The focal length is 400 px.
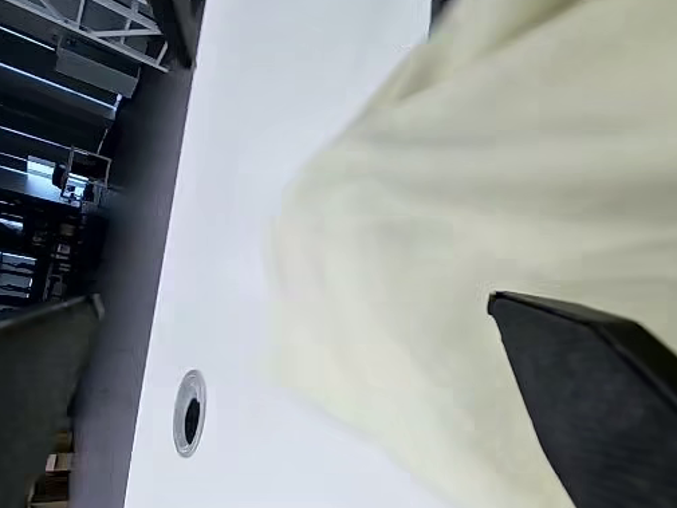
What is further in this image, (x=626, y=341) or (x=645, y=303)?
(x=645, y=303)

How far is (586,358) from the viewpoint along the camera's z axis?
0.220 feet

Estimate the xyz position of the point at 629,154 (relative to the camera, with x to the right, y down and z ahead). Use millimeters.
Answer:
(86, -29, 128)

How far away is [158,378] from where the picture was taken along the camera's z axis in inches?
16.25

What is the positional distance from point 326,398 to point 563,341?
153 mm

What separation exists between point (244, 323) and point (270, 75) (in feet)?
0.712

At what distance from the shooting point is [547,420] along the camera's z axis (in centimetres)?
7.9

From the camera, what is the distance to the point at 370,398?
0.595ft

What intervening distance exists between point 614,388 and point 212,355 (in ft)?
1.015

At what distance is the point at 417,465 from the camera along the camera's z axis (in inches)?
6.03

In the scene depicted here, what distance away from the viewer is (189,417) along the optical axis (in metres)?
0.333

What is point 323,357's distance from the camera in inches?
8.45

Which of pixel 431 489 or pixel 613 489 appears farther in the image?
pixel 431 489

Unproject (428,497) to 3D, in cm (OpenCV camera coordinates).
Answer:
(3.4, 9.2, 14.6)

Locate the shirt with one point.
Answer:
[540, 160]

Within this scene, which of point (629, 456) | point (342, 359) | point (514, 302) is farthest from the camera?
point (342, 359)

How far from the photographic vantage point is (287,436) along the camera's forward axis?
0.224 metres

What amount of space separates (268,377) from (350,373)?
0.261 feet
